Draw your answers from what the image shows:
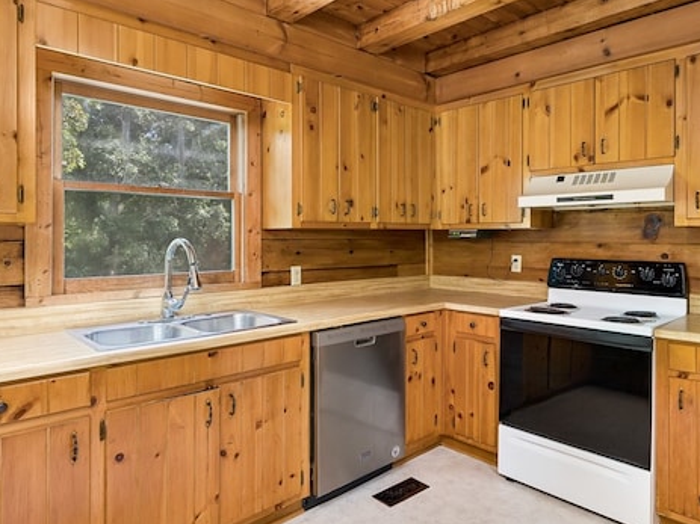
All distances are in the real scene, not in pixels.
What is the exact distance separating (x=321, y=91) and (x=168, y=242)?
3.95ft

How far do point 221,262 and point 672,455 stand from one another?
244 cm

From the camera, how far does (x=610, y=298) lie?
9.12 feet

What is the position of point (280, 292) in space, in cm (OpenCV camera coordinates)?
(-41, 18, 298)

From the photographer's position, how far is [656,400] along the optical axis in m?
2.16

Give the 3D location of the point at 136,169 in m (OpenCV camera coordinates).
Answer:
(-1.07, -0.47, 2.54)

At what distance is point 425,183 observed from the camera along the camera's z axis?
3412 millimetres

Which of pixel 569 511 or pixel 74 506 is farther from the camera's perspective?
pixel 569 511

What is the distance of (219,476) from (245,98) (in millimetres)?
1958

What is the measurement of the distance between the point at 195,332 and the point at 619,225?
2403 mm

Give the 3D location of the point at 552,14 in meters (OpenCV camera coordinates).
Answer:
(1.16, -1.41, 2.70)

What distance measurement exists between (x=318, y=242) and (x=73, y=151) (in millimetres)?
1429

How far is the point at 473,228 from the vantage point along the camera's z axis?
327 cm

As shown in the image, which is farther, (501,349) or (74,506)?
(501,349)

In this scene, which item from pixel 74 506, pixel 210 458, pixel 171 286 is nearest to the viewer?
pixel 74 506

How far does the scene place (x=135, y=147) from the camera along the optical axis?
253cm

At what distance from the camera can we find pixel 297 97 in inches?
108

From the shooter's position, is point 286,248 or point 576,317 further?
point 286,248

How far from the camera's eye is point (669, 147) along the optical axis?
2.38 meters

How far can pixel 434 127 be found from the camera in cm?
346

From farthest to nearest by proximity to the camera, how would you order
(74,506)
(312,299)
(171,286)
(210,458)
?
(312,299)
(171,286)
(210,458)
(74,506)

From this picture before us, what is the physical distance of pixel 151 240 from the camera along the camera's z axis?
2.60 meters

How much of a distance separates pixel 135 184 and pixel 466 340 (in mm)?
2011
